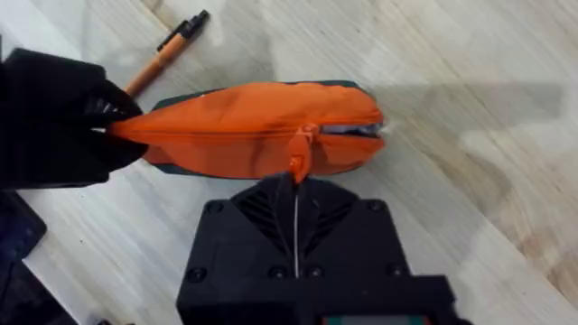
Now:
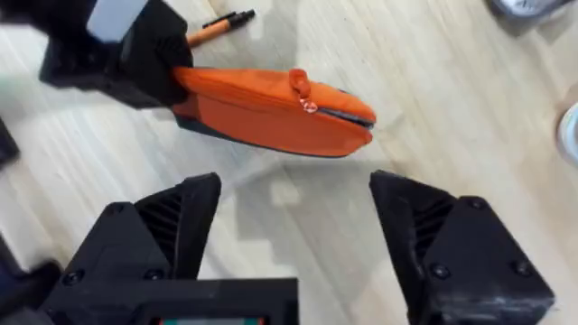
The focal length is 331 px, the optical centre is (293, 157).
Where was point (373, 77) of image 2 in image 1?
[377, 47]
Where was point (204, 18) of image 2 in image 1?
[156, 38]
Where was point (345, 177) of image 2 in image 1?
[370, 187]
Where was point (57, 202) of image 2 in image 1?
[89, 266]
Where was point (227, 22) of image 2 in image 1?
[179, 36]
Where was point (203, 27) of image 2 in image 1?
[158, 50]
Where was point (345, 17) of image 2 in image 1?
out of view
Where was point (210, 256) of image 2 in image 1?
hidden
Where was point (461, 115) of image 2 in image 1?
[526, 63]
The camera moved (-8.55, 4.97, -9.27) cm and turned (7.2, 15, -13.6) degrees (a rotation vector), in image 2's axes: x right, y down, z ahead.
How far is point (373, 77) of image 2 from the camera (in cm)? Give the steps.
Same point in image 1: (377, 47)
Lens distortion: small
Without the rotation = (377, 47) rotated by (-7.2, -15, 13.6) degrees = (305, 106)
Shift in x = 305 - 373 = -68 px
Pixels from centre = 305 - 293 = 12 px
Depth = (focal length * move right - pixels from centre * move ahead) / shift = (331 * (-8.55) - 12 * (-9.27)) / (-68) = (-2830.05 - (-111.24)) / (-68) = -2718.81 / (-68) = 40.0 cm
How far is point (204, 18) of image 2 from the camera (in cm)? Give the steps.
Same point in image 1: (156, 38)
Lens distortion: small
Without the rotation = (156, 38) rotated by (-7.2, -15, 13.6) degrees = (82, 28)
Shift in x = 82 - 204 = -122 px
Pixels from centre = 82 - 293 = -211 px
Depth = (focal length * move right - pixels from centre * move ahead) / shift = (331 * (-8.55) - (-211) * (-9.27)) / (-122) = (-2830.05 - 1955.97) / (-122) = -4786.02 / (-122) = 39.2 cm
